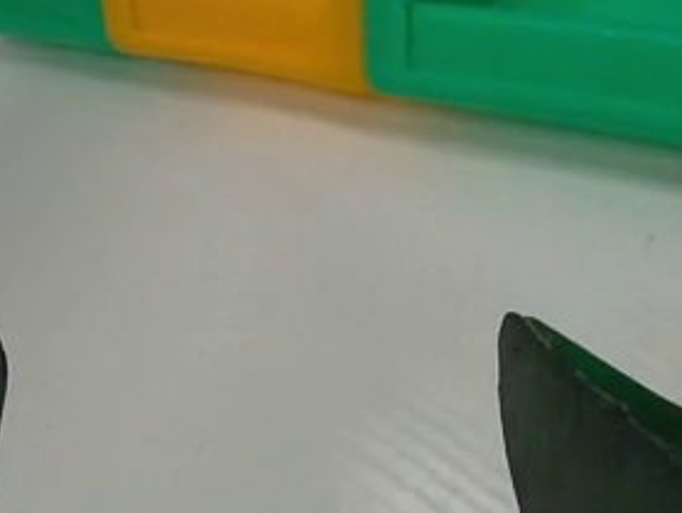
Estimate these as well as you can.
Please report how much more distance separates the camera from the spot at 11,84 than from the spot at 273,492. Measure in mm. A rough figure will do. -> 146 millimetres
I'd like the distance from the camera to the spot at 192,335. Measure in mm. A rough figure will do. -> 314 millimetres
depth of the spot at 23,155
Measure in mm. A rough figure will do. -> 393 millimetres
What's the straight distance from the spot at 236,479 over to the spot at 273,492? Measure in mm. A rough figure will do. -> 13 millimetres
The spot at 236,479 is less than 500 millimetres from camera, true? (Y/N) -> Y
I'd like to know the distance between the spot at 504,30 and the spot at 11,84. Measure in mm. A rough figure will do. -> 248 millimetres
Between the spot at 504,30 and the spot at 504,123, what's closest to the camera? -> the spot at 504,30
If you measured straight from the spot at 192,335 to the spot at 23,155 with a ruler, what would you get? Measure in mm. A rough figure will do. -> 133 millimetres
